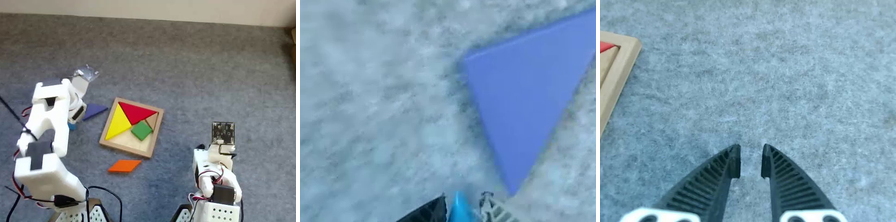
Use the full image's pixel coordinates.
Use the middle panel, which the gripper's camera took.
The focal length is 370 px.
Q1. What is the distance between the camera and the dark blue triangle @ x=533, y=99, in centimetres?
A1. Approximately 10.5 centimetres.

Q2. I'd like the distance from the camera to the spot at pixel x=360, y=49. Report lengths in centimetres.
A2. 11.3 centimetres, roughly.

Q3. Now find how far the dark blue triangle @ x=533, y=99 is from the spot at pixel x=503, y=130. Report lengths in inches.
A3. Best guess: 0.5 inches.

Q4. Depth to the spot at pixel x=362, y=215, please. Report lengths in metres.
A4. It's 0.135 metres away.

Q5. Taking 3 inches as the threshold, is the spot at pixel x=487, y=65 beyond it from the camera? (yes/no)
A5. yes

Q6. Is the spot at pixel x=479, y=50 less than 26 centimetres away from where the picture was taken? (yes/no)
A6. yes

